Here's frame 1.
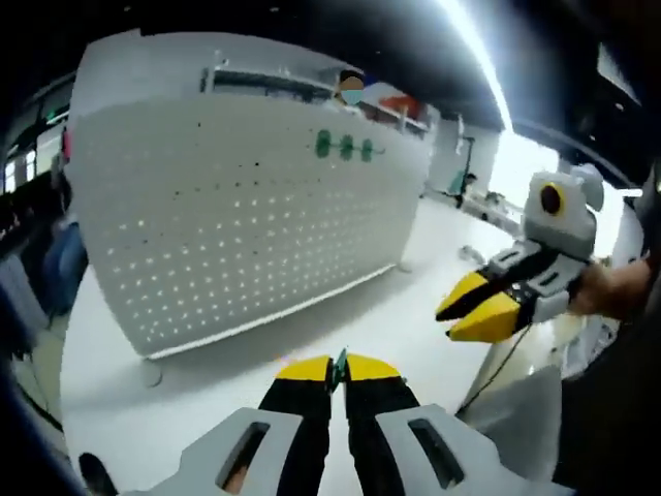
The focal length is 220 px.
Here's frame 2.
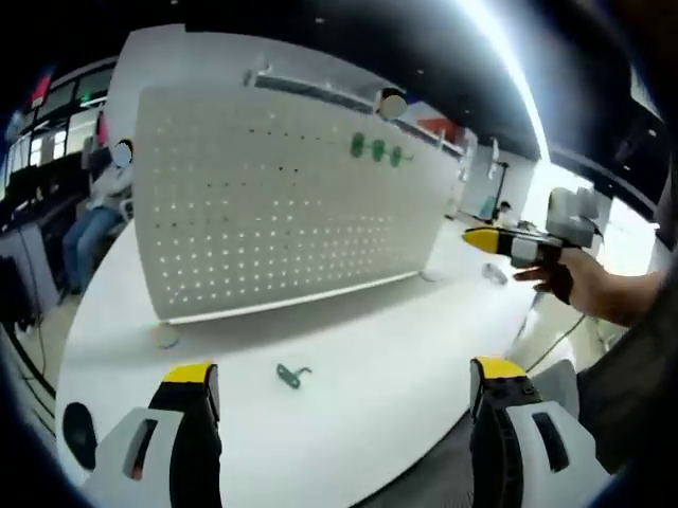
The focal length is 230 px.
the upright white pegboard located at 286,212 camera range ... 13.4in
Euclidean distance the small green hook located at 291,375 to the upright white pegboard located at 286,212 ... 9.5in
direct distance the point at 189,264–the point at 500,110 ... 176.0in
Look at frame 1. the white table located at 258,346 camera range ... 13.1in
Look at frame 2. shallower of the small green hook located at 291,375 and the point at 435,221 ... the small green hook located at 291,375
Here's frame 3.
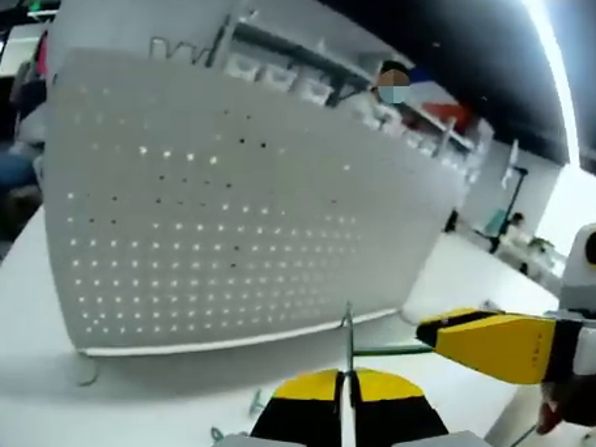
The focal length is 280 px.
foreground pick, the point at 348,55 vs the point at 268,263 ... the point at 268,263
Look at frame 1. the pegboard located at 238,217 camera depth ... 10.5in
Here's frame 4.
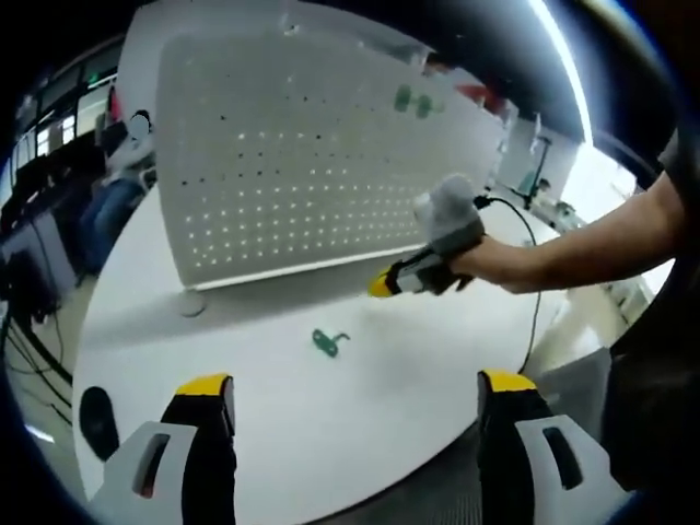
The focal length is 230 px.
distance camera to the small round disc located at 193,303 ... 11.6in
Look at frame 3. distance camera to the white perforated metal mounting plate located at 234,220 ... 12.7in
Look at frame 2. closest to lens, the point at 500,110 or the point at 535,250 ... the point at 535,250
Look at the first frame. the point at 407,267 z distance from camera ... 26.0in
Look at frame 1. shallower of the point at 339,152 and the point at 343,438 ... the point at 343,438
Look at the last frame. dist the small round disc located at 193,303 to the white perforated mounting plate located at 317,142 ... 11.8in
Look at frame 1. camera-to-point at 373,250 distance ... 20.9in
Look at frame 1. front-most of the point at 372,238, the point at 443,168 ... the point at 372,238
